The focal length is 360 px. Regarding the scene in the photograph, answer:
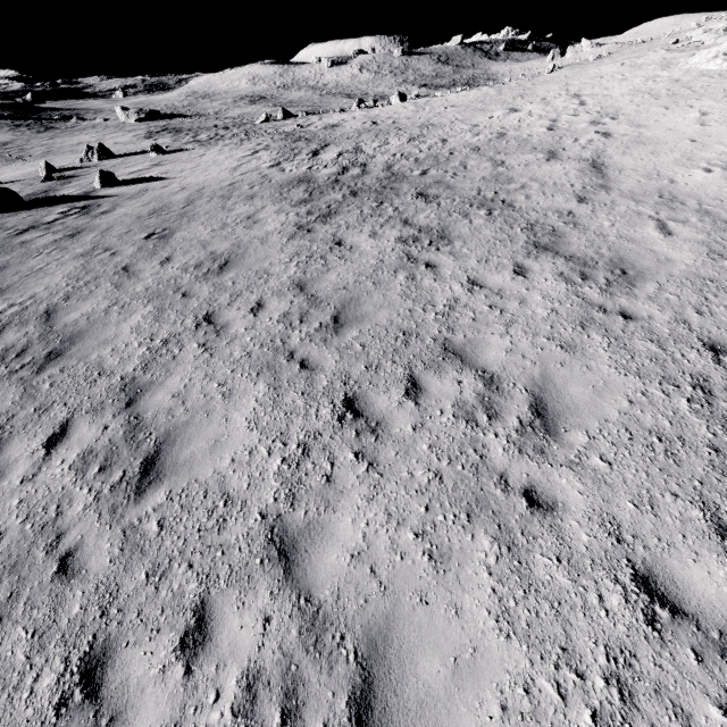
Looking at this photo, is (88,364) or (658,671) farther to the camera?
(88,364)

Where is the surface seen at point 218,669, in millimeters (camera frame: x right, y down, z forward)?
(-1461, 3087, 3666)

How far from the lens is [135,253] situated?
34.9ft

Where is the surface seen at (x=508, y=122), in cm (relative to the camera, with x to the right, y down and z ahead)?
(740, -1233, 1856)

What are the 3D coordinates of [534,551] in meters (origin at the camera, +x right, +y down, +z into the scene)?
(1.92, 2.11, 4.09)

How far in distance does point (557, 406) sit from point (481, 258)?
175 inches

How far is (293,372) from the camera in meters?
6.45

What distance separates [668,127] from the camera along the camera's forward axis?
1300 centimetres

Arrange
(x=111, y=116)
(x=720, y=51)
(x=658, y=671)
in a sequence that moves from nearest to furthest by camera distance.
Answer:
(x=658, y=671)
(x=720, y=51)
(x=111, y=116)

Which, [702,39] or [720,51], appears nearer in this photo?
[720,51]

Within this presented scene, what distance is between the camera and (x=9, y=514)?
16.5 ft

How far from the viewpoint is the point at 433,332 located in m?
6.95

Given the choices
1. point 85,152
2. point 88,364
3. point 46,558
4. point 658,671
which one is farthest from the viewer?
point 85,152

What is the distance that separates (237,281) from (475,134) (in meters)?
15.3

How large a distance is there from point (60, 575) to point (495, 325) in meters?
7.39

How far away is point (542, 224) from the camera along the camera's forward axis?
944 cm

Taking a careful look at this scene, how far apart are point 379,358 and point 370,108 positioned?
142ft

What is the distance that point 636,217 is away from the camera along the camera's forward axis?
8.94 metres

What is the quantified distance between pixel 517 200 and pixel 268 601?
11464mm

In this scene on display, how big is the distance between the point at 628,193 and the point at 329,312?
905 cm

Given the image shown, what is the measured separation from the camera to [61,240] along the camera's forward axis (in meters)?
11.8

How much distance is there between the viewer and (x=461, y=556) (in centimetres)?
412

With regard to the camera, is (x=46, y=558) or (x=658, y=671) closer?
(x=658, y=671)
